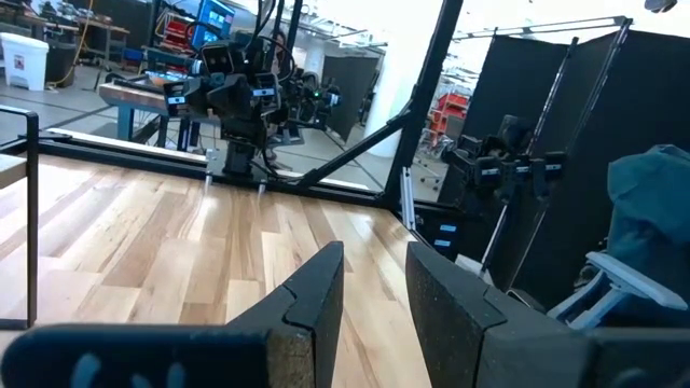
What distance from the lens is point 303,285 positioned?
74 mm

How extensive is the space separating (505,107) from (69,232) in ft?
7.687

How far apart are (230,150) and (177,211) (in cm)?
20.8

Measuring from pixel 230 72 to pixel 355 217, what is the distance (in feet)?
1.204

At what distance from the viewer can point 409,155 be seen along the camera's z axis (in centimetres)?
80.3

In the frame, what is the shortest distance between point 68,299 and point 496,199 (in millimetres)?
851

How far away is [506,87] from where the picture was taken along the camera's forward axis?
2236 millimetres

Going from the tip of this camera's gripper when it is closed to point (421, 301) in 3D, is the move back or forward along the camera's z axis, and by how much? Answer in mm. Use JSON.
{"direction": "back", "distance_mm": 20}

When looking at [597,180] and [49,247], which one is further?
[597,180]

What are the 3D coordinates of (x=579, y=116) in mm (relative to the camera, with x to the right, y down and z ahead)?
(1201, -415, 1788)

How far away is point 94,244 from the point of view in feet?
1.369

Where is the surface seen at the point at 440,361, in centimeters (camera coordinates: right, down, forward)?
(2.1, 3.7, 7.8)

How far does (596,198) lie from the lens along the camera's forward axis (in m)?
1.798

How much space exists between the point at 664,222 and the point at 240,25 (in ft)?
12.092

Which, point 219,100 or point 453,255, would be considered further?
point 453,255

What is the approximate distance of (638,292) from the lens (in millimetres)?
660

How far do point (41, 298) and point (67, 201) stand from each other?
22.5cm

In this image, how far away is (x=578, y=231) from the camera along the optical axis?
1.839 meters

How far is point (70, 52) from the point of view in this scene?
4181 mm

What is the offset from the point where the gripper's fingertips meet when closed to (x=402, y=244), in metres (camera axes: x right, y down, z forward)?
(0.096, 0.070, 0.559)

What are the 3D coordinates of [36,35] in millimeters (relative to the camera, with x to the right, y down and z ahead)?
(-3664, -1912, 4078)

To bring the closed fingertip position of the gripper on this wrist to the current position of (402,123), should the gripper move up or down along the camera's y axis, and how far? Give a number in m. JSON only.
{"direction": "up", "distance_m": 0.184}

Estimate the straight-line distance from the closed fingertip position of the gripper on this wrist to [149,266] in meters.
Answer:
0.387

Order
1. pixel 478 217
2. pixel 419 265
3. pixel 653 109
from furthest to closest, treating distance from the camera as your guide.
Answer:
pixel 653 109, pixel 478 217, pixel 419 265

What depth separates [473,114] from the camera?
228.8cm

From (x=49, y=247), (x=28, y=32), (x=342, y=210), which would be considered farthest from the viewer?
(x=28, y=32)

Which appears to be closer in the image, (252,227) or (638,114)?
(252,227)
